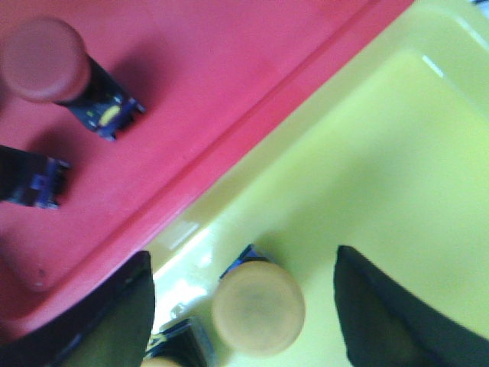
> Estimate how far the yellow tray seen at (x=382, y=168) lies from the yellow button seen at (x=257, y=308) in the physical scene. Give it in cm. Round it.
12
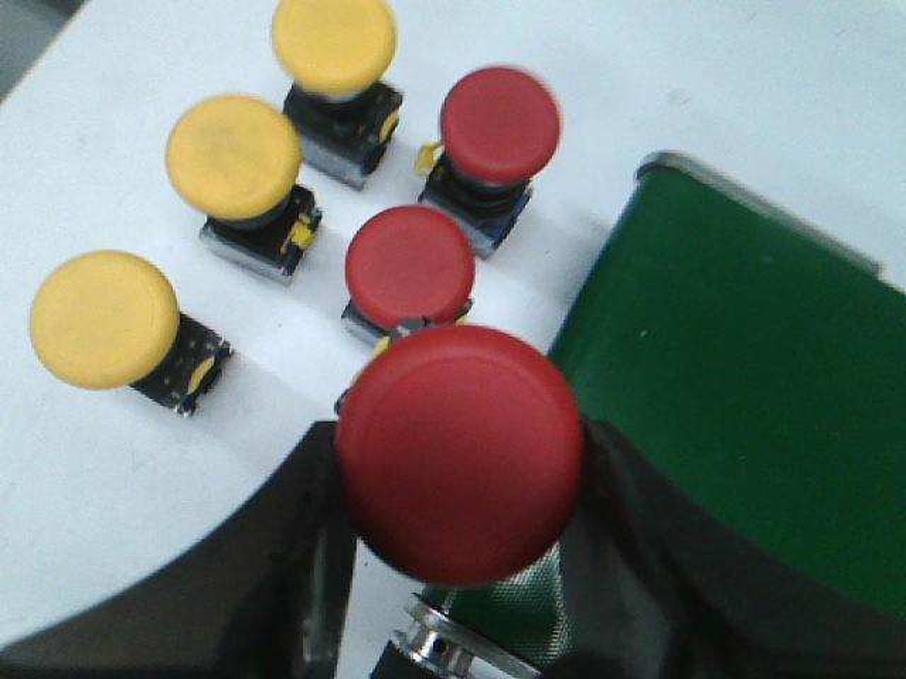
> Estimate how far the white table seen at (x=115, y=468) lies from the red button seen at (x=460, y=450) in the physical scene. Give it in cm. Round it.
19
